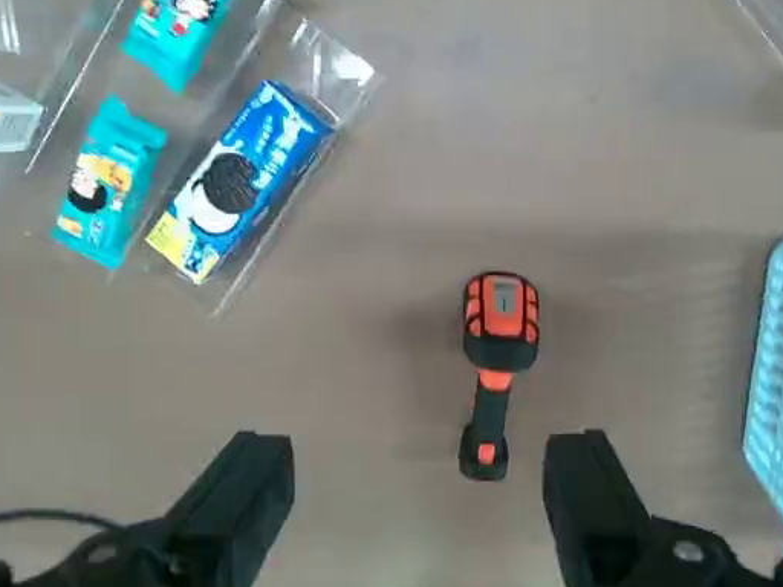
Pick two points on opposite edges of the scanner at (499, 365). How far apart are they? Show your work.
Actual size ≈ 20.0 cm
Edge pixels: (496, 479), (502, 273)
Size in the image = √((502 - 496)² + (479 - 273)²) = 206 px
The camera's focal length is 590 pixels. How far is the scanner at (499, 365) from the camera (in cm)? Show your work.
Distance = focal length · actual size / size in the image = 590 · 20.0 / 206 = 57.3 cm
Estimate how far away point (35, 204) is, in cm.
58.6
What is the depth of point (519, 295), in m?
0.564
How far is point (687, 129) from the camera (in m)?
0.566
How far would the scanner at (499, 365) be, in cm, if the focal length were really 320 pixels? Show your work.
Distance = focal length · actual size / size in the image = 320 · 20.0 / 206 = 31.1 cm
